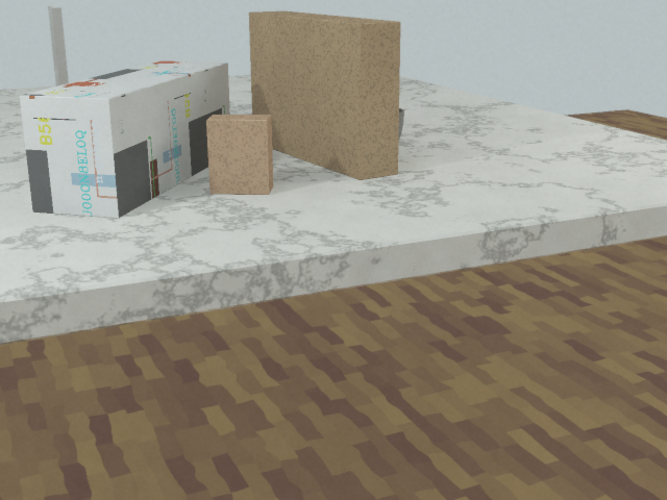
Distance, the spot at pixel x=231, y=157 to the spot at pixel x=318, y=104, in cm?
13

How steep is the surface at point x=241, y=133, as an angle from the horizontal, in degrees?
90

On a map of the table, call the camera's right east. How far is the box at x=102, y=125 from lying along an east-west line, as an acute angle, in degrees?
75

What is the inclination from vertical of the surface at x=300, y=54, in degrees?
0

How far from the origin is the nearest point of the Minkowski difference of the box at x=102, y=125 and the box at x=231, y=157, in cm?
4

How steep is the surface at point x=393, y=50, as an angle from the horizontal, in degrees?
90

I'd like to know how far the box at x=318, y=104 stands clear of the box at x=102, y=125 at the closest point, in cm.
5

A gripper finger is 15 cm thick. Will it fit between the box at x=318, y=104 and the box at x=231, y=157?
no

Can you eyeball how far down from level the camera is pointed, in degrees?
18

